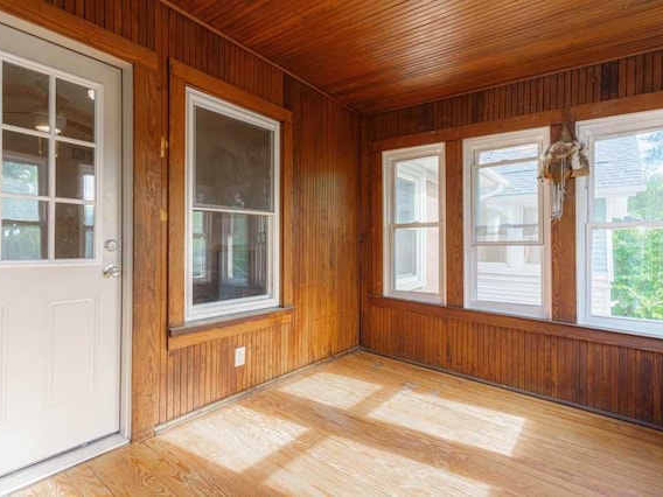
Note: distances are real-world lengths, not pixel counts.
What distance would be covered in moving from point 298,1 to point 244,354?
2.33 metres

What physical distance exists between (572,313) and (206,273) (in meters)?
2.71

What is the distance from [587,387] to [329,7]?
10.3 feet

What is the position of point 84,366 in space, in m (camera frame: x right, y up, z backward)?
(-1.32, -0.63, -1.93)

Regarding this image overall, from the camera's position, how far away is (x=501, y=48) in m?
2.61

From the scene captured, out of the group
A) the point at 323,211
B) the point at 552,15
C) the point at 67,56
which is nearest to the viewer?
the point at 67,56

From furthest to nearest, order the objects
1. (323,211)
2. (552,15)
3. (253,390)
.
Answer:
(323,211) > (253,390) > (552,15)

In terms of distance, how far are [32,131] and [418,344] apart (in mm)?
3301

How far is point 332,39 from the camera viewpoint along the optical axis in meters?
2.51

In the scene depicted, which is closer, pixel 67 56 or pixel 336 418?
pixel 67 56

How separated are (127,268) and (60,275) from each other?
0.31 m

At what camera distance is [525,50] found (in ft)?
8.62

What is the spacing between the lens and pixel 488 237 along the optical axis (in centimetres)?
329

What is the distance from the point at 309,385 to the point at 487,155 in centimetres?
248

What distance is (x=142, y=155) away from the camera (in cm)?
206

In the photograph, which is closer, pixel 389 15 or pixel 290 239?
pixel 389 15

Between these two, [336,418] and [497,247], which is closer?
[336,418]

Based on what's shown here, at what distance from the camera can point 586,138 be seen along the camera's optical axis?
2847 millimetres

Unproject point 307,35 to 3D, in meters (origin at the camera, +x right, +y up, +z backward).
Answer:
(-0.16, 1.42, -2.47)

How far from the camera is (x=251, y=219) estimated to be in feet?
9.30

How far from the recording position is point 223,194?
2624 mm

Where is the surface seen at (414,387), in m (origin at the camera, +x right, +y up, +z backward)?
(0.67, -1.13, -3.03)

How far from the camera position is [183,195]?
2292 mm
